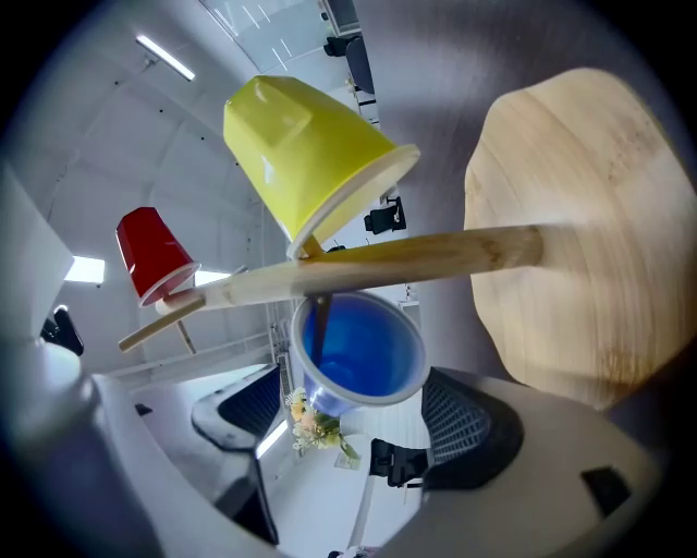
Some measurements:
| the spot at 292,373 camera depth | 2.93 metres |
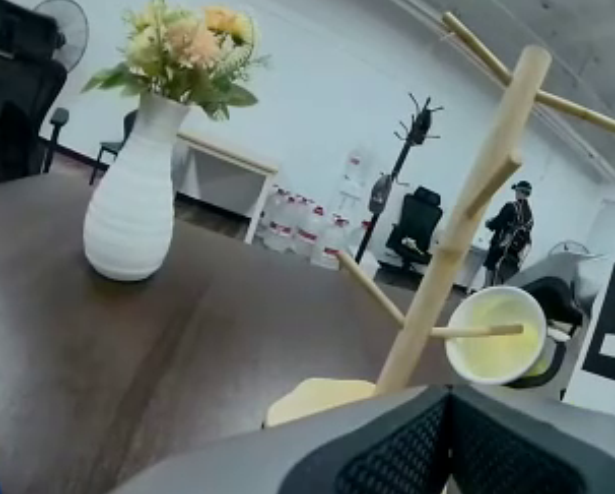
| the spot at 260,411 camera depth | 0.25 metres |
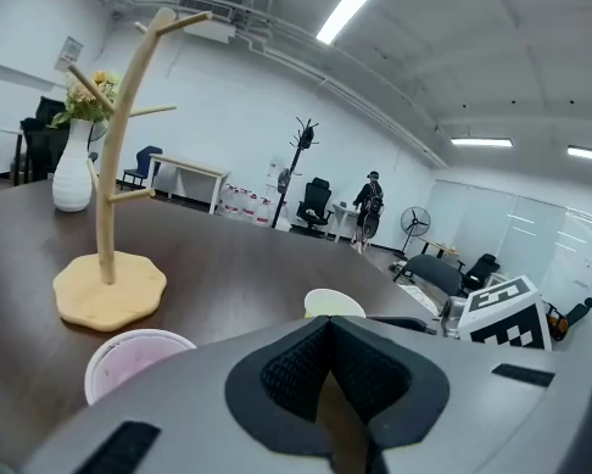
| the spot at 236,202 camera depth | 2.89 metres |
